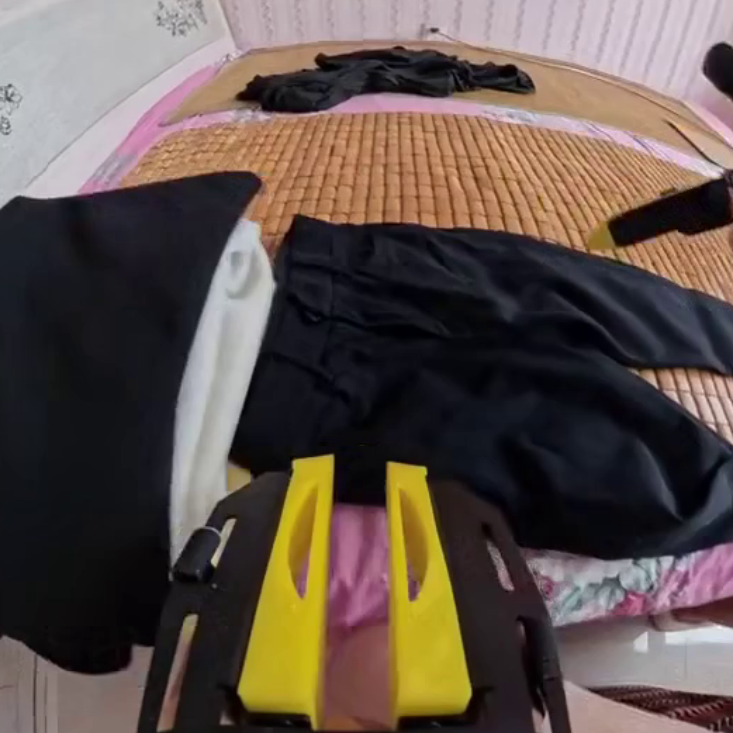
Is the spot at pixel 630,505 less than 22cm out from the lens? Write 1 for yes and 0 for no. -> 0
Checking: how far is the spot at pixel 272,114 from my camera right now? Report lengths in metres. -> 0.966m
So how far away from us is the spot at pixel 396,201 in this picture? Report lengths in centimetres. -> 64.7cm
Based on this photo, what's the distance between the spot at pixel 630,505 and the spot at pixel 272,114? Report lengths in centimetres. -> 115.6cm
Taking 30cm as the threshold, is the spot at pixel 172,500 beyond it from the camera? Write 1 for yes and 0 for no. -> 0
